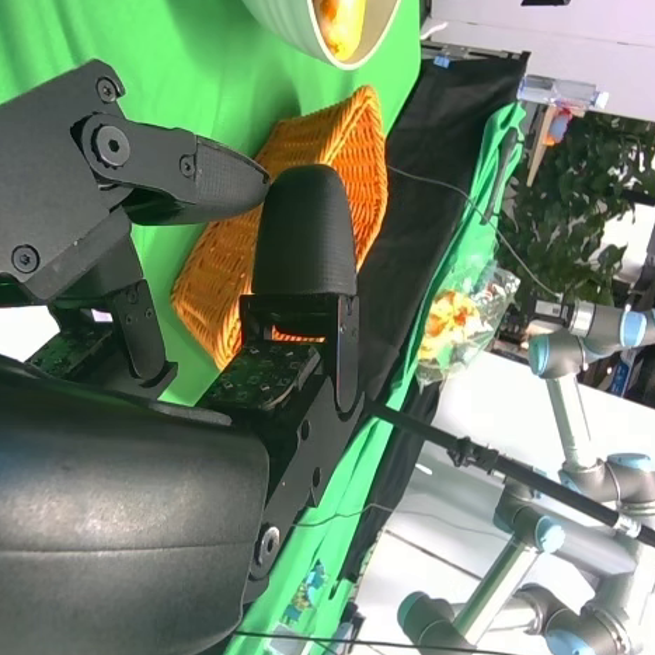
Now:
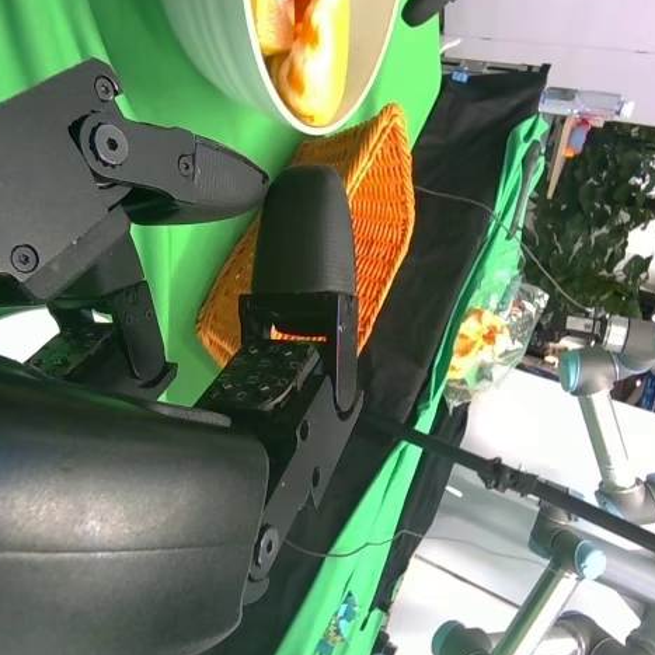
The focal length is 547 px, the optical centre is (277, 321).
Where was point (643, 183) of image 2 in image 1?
[621, 174]
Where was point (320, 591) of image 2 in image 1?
[289, 558]
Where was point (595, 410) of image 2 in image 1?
[561, 392]
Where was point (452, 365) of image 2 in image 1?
[423, 345]
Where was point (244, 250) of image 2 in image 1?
[219, 225]
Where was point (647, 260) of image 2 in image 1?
[621, 249]
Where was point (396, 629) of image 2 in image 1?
[364, 599]
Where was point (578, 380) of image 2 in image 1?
[546, 364]
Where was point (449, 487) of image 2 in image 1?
[419, 464]
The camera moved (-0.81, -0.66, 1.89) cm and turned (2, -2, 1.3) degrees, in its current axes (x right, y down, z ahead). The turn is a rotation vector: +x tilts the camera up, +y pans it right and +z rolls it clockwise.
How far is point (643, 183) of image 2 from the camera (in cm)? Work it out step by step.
Same point in image 1: (621, 174)
Lens distortion: small
With the camera's turn undone = (621, 174) rotated by (-2, 2, -1.3) degrees = (642, 183)
Parallax in x = 642 − 643 = -1 px, too small to triangulate
Depth ≈ 417.9 cm
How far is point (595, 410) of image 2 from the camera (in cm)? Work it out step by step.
Same point in image 1: (561, 392)
Lens distortion: small
With the camera's turn undone = (561, 392) rotated by (-2, 2, -1.3) degrees = (589, 406)
Parallax in x = 589 − 595 = -6 px, too small to triangulate
Depth ≈ 151.9 cm
